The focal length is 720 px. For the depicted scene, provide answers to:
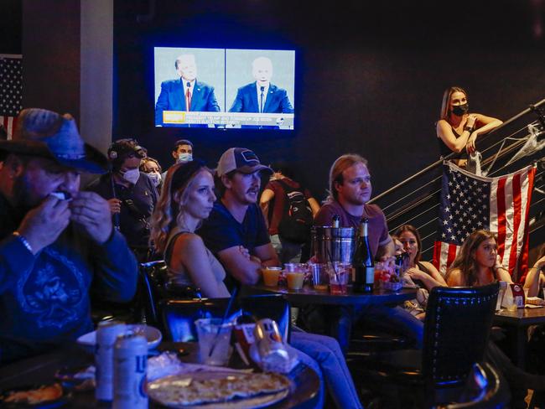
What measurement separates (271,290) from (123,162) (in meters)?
2.27

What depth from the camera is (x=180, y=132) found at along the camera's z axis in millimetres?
8922

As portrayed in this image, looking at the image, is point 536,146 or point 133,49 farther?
point 133,49

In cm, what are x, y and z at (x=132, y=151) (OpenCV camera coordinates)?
(-104, -40, 533)

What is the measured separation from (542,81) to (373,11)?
2.27 metres

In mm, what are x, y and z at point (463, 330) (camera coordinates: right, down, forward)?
(781, 517, 2932)

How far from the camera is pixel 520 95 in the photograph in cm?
891

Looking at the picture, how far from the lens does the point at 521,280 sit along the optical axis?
634cm

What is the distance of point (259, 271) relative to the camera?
12.5ft

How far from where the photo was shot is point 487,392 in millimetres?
1522

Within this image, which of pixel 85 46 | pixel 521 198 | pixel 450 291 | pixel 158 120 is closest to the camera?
pixel 450 291

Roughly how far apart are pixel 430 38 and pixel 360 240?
5832 millimetres

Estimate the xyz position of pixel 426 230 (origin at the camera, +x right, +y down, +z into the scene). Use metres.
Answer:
(1.89, 0.33, 8.81)

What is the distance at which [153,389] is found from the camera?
5.51 feet

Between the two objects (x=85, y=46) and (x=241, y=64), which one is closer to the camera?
(x=85, y=46)

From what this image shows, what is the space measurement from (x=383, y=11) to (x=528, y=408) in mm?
6058

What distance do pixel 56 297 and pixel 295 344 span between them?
1.22m

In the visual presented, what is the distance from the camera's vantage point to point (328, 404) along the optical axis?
336 cm

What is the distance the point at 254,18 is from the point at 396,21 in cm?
177

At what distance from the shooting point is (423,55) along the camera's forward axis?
894 centimetres

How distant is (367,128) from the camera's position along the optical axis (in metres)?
8.98

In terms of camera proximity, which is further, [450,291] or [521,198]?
[521,198]

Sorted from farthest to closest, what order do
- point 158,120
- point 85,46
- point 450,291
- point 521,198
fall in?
point 158,120 → point 521,198 → point 85,46 → point 450,291
